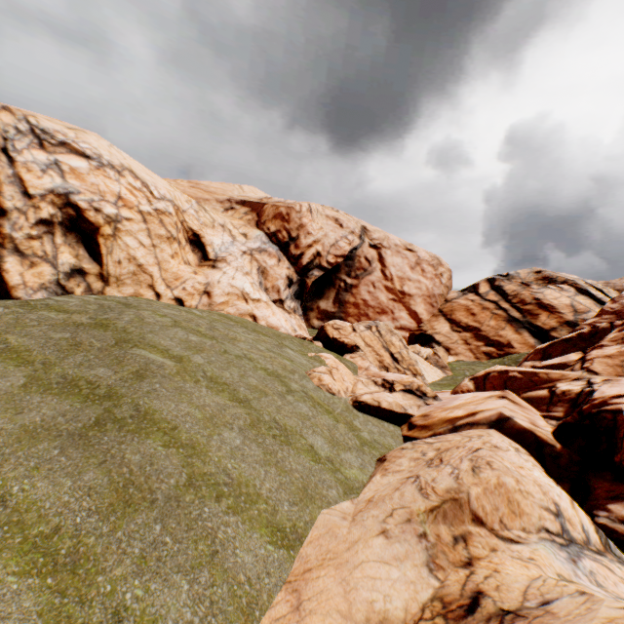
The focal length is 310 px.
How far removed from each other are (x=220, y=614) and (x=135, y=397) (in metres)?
6.16

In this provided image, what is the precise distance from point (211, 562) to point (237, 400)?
5409 millimetres

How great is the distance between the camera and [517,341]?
107 feet

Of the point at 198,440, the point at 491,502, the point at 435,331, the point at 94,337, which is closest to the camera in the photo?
the point at 491,502

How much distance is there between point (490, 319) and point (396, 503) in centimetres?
3374

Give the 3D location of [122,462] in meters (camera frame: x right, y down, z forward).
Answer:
(-4.40, 3.49, 7.23)

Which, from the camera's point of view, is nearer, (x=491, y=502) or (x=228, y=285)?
(x=491, y=502)

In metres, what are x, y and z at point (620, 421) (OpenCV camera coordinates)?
(9.16, 3.26, 9.27)

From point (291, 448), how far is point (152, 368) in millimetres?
5649

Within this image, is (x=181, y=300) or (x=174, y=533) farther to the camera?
(x=181, y=300)

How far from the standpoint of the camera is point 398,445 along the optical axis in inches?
512

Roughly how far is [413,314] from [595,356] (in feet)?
76.4

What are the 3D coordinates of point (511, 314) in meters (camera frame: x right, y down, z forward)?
(22.35, 0.27, 34.97)

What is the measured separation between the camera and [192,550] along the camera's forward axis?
6035 mm

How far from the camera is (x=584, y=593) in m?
3.95

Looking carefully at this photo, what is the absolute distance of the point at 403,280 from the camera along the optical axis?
39344mm

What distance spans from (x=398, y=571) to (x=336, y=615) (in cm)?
139

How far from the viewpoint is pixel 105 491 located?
6555 mm

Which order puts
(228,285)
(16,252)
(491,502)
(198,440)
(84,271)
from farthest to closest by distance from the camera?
(228,285) → (84,271) → (16,252) → (198,440) → (491,502)

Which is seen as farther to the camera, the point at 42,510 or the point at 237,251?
the point at 237,251

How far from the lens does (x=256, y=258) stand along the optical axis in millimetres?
31281

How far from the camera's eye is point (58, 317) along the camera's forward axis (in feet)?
45.3

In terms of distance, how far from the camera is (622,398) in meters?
9.92
